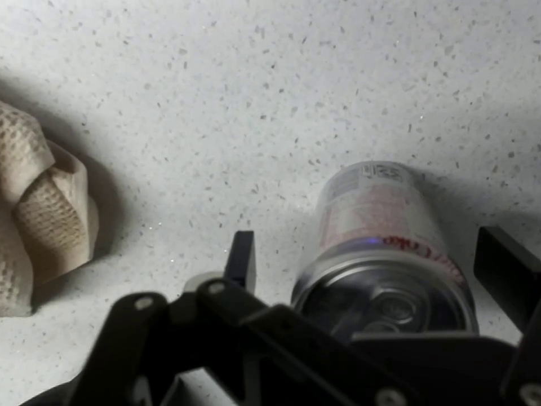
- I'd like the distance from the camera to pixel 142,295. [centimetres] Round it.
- roughly 11 centimetres
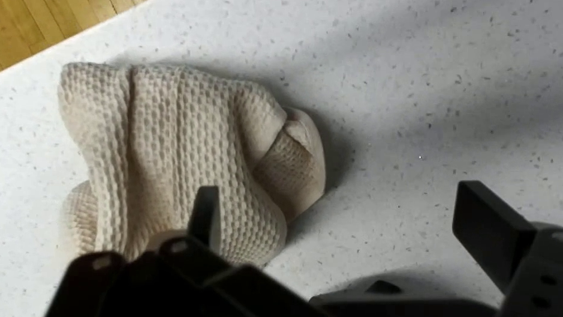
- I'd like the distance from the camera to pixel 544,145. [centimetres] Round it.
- roughly 27 centimetres
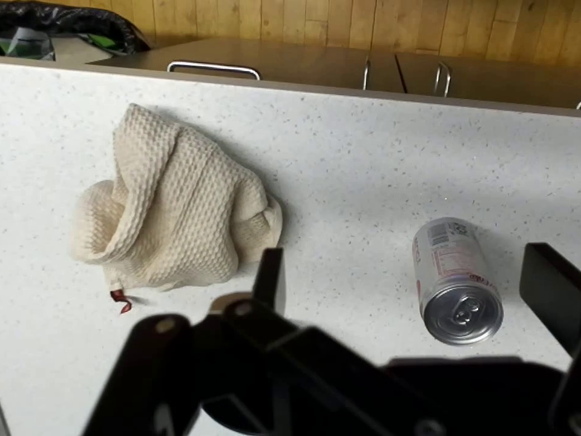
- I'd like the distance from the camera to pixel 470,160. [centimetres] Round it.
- roughly 36 centimetres
